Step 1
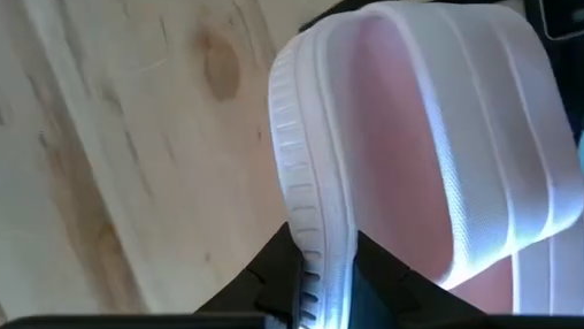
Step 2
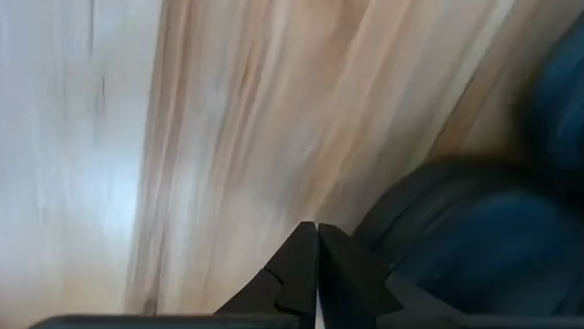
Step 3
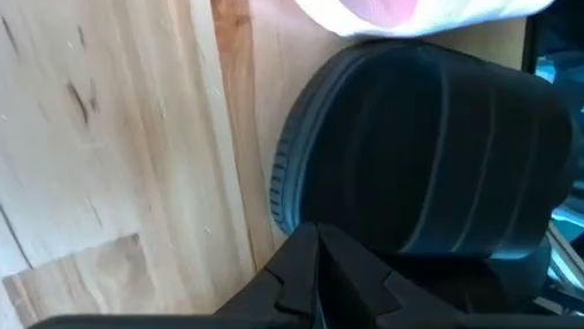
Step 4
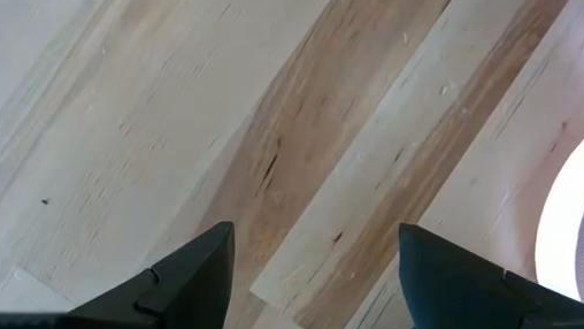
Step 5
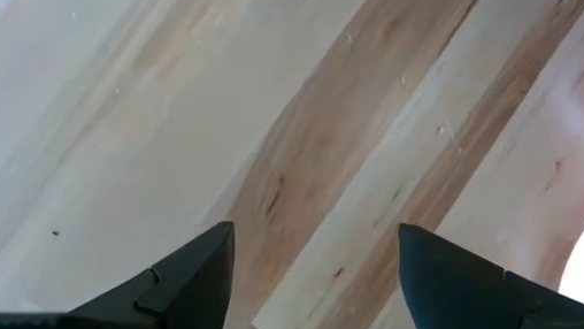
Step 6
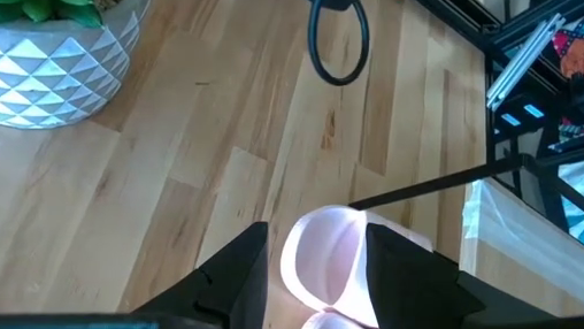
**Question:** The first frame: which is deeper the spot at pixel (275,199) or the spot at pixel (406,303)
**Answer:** The spot at pixel (275,199)

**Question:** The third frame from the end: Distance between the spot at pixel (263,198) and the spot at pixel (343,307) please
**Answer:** 5.9 cm

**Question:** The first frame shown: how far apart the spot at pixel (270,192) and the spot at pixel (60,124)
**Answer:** 9.3 cm

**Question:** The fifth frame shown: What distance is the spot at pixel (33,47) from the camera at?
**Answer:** 17.1 cm

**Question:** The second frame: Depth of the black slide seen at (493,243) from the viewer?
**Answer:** 11.0 cm

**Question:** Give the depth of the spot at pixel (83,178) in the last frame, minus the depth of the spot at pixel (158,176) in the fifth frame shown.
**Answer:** 9.6 cm

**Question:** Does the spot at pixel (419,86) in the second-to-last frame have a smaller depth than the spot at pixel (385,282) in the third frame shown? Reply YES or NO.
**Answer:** NO

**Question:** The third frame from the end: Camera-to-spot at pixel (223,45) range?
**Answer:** 16.4 cm

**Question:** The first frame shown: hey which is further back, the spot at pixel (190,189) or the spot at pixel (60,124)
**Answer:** The spot at pixel (190,189)

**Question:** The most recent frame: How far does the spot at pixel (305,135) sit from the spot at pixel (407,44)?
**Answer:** 24.3 cm

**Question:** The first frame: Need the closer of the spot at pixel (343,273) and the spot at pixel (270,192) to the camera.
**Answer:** The spot at pixel (343,273)

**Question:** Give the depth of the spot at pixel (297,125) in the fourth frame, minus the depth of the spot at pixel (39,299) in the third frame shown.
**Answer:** 3.7 cm

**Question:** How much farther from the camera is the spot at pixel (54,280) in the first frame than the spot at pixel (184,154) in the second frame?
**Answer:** 4.7 cm

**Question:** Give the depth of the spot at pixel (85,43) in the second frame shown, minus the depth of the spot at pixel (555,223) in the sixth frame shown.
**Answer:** -21.4 cm

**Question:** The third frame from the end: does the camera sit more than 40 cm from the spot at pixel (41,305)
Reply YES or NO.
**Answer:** NO

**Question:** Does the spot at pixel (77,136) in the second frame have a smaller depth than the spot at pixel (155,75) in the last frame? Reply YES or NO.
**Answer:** YES

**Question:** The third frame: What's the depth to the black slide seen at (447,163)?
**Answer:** 15.6 cm

